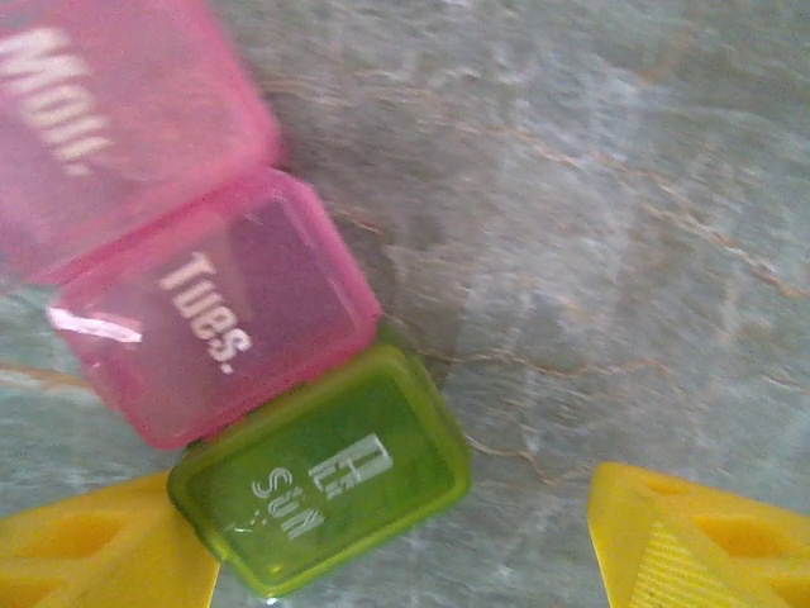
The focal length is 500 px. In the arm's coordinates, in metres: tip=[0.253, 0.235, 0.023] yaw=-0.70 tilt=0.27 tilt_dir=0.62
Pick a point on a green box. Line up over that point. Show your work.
Green box: pixel (358, 455)
Going straight down, the gripper lands at: (412, 486)
Offset right in the picture ≈ -0.009 m
Offset up in the picture ≈ 0.016 m
Picture right, in the arm's axes = (cos(yaw), sin(yaw)) = (cos(-0.70), sin(-0.70)) = (0.765, -0.644)
Picture up, in the arm's axes = (-sin(yaw), cos(yaw)) = (0.644, 0.765)
Move = offset right × picture right + offset up × picture up = -0.009 × (0.765, -0.644) + 0.016 × (0.644, 0.765) = (0.003, 0.018) m
New position = tip + move = (0.253, 0.235) + (0.003, 0.018) = (0.256, 0.253) m
Length of the move = √(0.003² + 0.018²) = 0.018 m
Lined up to begin with (within 0.02 m)? 0.018 < 0.02, so yes
